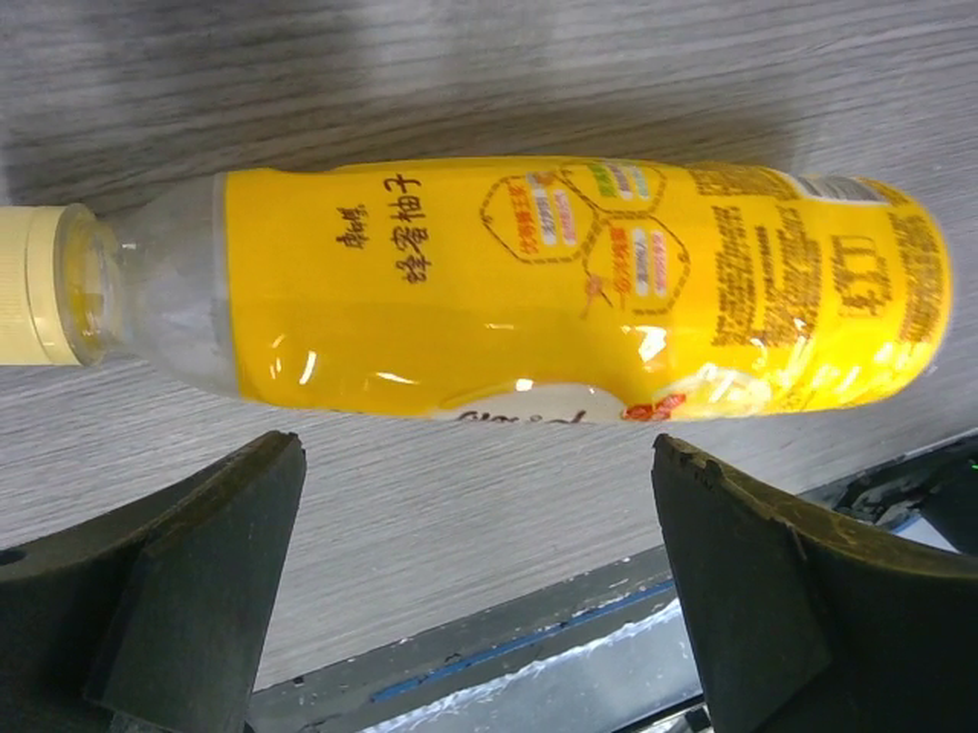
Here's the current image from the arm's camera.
[request] If a sheet were pulled sideways across the picture so it covered the bottle at <483, 289> before the yellow cap at <32, 335>, which side would it come from, left or right?
[reply] Right.
[request] If the picture were rotated 90 degrees to the right, would the yellow cap at <32, 335> sit below or above the bottle at <483, 289>?
[reply] Above.
